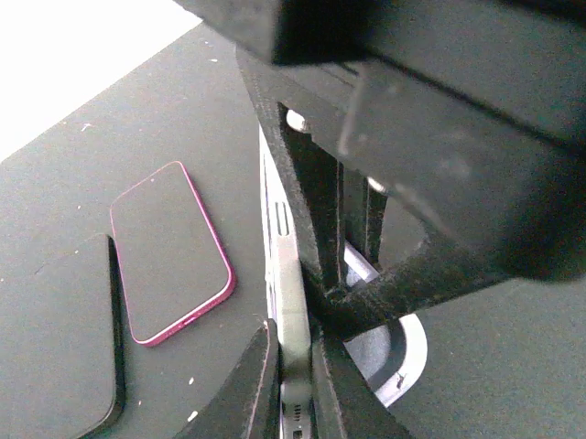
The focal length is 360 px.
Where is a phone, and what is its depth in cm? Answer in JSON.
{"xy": [176, 269], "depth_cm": 23.4}
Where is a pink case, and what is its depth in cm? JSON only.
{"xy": [218, 297], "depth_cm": 21.0}
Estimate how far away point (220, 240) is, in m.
0.244
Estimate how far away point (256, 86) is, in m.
0.069
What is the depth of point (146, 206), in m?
0.283
